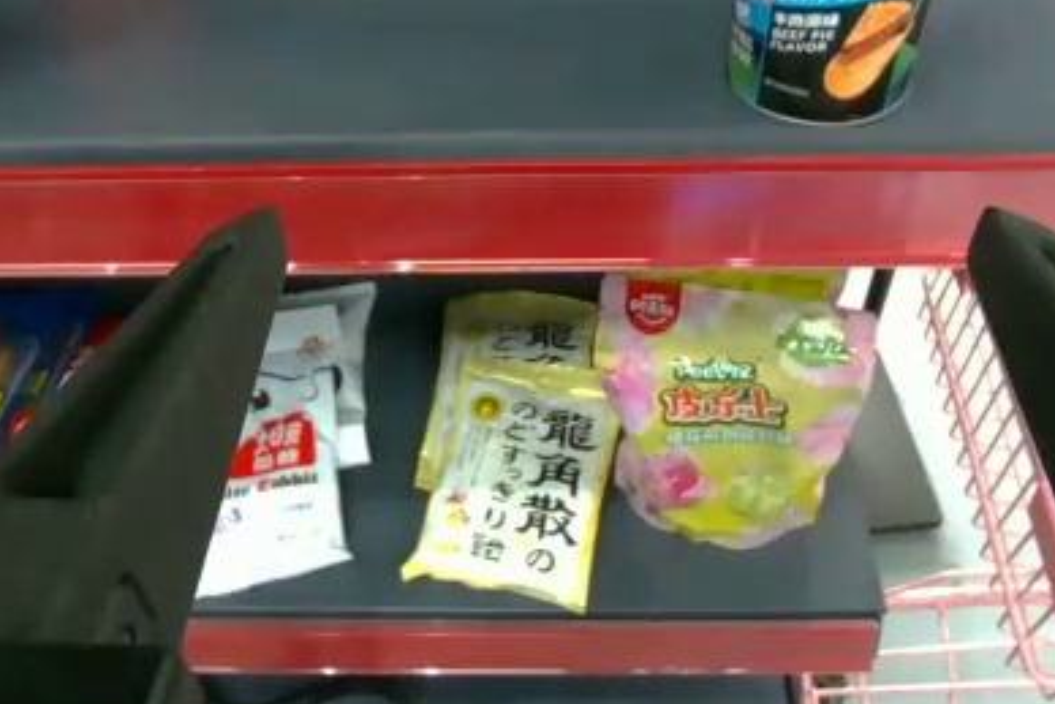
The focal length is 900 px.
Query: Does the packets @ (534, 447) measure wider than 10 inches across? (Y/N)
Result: N
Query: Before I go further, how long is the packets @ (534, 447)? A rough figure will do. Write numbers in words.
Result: Seven inches
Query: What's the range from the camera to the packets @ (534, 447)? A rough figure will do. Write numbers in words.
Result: Twenty-eight inches
